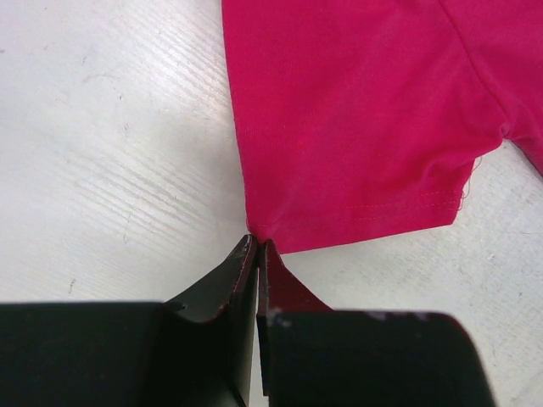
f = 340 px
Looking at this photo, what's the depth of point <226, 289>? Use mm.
87 millimeters.

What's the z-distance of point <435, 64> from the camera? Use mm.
183 millimeters.

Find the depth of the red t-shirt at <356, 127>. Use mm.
184 millimeters.

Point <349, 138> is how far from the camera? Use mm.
185 millimeters.

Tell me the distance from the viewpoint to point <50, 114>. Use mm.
170 millimeters.

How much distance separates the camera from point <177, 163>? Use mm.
182 millimeters.

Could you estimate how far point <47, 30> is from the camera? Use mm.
163 millimeters.

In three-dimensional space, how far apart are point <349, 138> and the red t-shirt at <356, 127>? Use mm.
7 millimeters.

